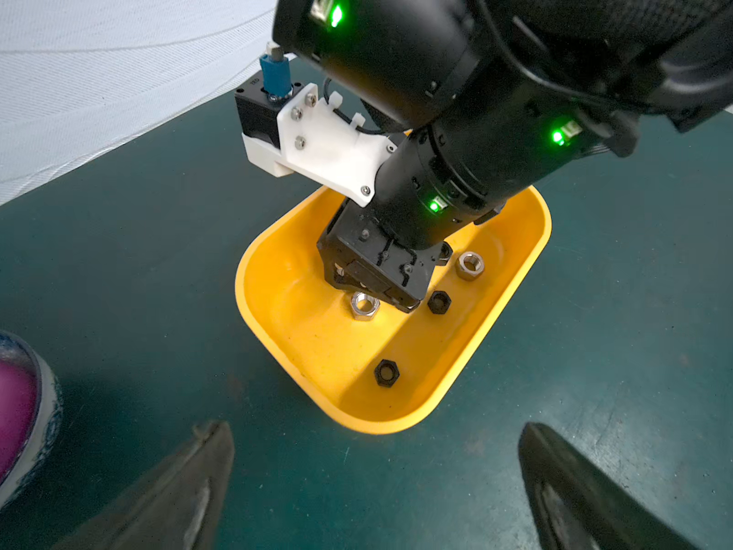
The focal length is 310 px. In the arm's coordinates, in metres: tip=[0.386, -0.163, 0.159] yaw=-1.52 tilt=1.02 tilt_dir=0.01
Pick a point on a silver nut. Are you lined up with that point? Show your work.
Silver nut: pixel (363, 305)
Where the gripper would land if lowered vertically: (362, 456)
Error right in the picture ≈ -0.002 m
Error up in the picture ≈ 0.106 m
Picture right, in the arm's axes = (cos(yaw), sin(yaw)) = (cos(-1.52), sin(-1.52)) = (0.051, -0.999)
Picture up, in the arm's axes = (-sin(yaw), cos(yaw)) = (0.999, 0.051)
Move = error right × picture right + error up × picture up = -0.002 × (0.051, -0.999) + 0.106 × (0.999, 0.051) = (0.106, 0.007) m
New position = tip + move = (0.386, -0.163) + (0.106, 0.007) = (0.492, -0.156) m
Distance to move = √(0.106² + 0.007²) = 0.106 m
Lined up (within 0.02 m)? 0.106 ≥ 0.02, so no
